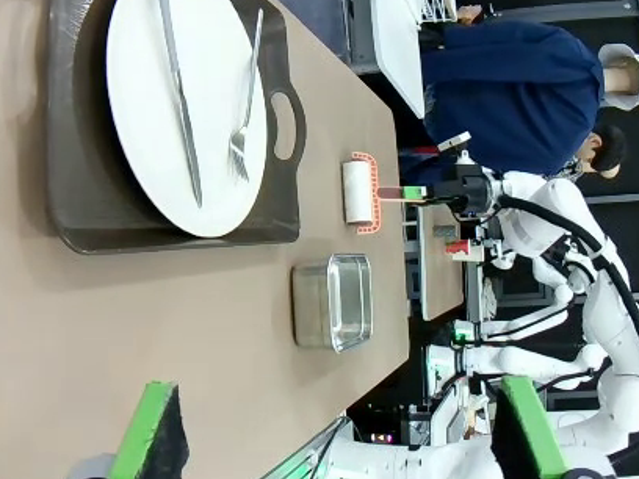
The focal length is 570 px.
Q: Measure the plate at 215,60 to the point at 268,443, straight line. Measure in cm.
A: 41.9 centimetres
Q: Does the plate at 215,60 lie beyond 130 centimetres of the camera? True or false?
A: false
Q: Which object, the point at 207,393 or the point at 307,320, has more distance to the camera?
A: the point at 307,320
